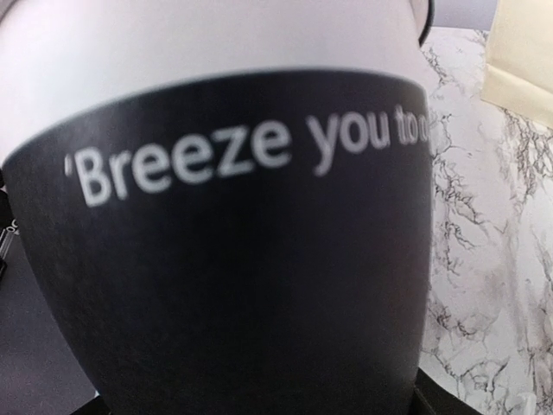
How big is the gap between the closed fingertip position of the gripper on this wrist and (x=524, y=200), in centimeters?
29.2

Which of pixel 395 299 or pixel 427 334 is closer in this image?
pixel 395 299

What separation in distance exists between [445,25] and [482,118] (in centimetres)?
26.7

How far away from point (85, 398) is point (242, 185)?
1.164ft

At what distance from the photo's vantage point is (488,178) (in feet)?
0.81

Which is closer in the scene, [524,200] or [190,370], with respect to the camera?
[190,370]

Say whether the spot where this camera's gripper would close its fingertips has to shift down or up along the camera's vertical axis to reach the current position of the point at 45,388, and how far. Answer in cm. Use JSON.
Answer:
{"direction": "down", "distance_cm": 18.1}

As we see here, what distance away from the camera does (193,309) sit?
0.04 metres

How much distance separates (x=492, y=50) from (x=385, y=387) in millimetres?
365

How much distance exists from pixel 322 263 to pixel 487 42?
0.37 m

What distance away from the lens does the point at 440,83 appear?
332 millimetres

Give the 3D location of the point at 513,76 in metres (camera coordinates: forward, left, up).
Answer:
(0.240, -0.282, 0.149)

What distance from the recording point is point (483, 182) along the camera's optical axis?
0.25 meters

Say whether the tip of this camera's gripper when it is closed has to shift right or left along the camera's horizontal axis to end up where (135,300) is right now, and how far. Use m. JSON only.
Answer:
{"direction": "left", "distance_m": 0.022}

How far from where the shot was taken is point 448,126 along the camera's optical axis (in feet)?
0.96

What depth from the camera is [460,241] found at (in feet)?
0.75

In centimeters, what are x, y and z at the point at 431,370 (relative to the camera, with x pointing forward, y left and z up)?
(18.2, -12.5, -12.6)

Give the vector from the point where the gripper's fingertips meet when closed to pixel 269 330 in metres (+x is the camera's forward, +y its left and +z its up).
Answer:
(-0.051, 0.001, 0.033)

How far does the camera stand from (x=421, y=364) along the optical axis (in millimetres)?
188

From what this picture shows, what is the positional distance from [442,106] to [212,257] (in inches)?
14.65

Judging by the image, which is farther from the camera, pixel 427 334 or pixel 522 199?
pixel 522 199

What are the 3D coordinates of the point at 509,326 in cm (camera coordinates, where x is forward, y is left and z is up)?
(17.6, -19.7, -9.9)

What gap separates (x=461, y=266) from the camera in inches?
8.51

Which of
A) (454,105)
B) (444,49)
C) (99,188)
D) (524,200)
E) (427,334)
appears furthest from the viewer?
(444,49)

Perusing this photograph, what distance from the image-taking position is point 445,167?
10.58 inches

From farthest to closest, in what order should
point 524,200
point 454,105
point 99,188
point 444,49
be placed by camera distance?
point 444,49, point 454,105, point 524,200, point 99,188

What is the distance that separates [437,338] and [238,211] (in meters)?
0.23
